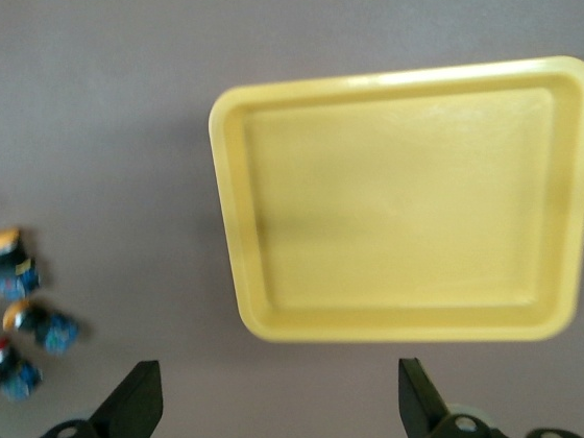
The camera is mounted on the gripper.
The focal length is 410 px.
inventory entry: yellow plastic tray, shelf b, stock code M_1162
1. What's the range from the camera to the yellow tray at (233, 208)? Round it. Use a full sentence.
From the look of it, the yellow tray at (233, 208) is 40 cm from the camera.
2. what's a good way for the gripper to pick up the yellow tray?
pinch it by the rim
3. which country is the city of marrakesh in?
marrakesh is in morocco.
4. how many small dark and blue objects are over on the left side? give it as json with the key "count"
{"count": 3}
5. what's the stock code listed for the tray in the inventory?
M_1162
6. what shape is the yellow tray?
it's a rectangle with rounded corners.
